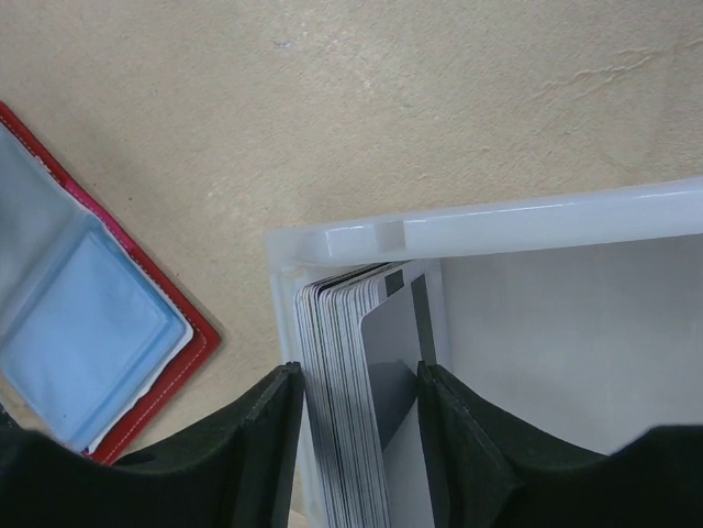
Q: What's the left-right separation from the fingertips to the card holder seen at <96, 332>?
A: I'd say 12.0cm left.
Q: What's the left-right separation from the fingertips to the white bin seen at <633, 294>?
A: I'd say 9.7cm right.
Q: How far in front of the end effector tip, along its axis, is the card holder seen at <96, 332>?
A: 4.4cm or so.
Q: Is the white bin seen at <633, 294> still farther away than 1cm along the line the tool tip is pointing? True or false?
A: True.
